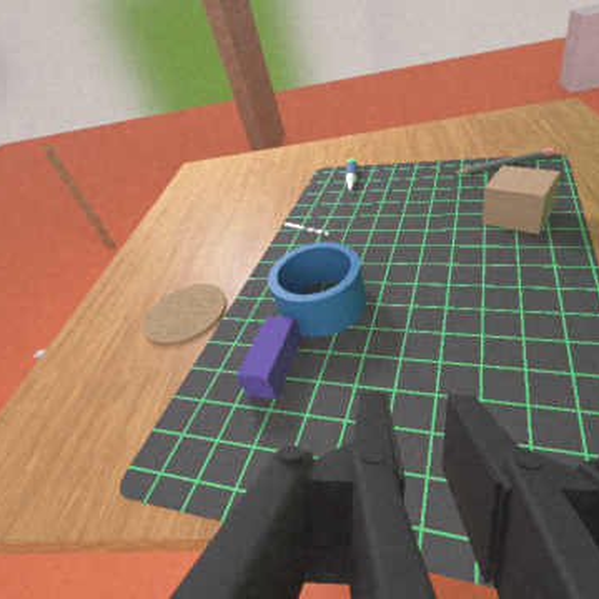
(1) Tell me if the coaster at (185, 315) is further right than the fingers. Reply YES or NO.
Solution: NO
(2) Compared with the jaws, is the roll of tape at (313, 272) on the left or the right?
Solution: Left
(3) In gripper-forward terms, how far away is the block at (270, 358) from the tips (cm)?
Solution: 23.4 cm
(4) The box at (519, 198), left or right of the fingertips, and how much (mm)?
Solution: 169 mm to the right
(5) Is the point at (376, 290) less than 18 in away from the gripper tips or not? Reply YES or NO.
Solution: YES
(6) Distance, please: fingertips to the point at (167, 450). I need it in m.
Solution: 0.297 m
